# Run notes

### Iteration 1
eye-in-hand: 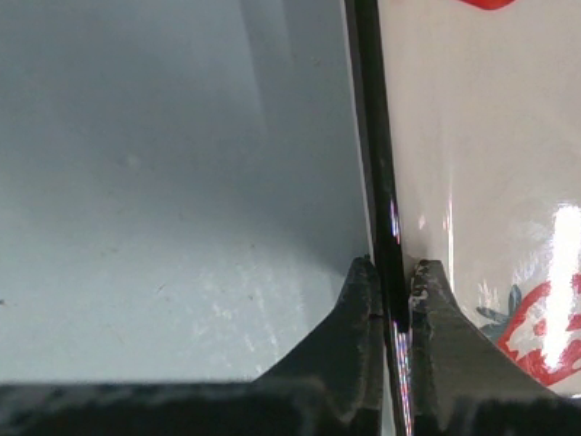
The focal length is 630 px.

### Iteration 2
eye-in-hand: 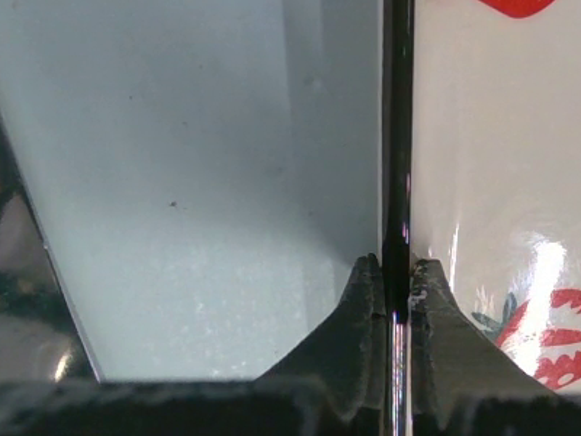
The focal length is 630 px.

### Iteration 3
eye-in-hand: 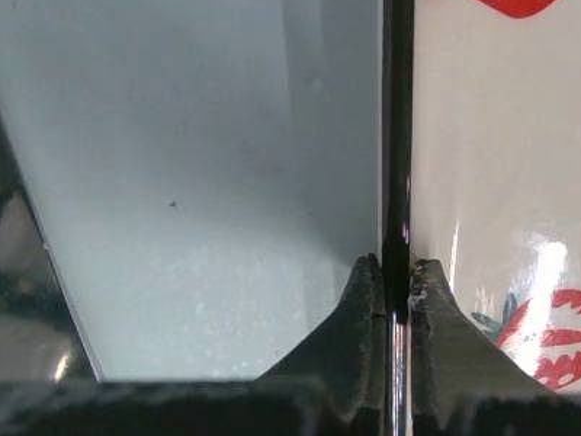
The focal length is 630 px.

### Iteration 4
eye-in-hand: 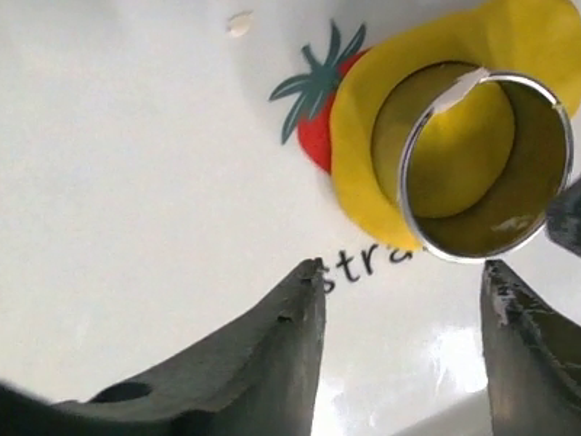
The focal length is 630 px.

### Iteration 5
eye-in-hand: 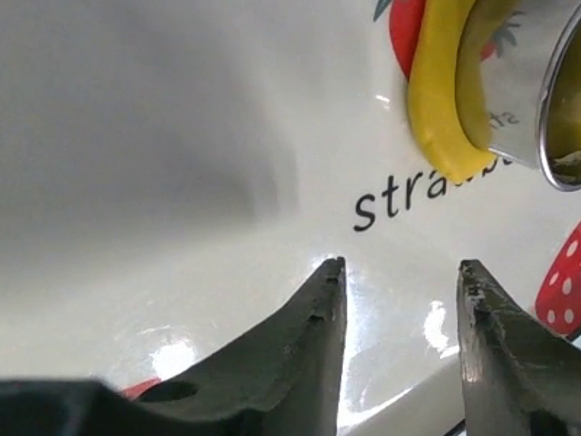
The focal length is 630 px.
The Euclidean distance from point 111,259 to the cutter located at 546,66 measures 4 in.
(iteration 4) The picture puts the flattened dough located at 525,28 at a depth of 8 in.
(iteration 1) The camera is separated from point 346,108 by 5 in.
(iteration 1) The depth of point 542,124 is 6 in.
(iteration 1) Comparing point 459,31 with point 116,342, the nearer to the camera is point 459,31.
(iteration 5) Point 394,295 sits 8 in from the camera.
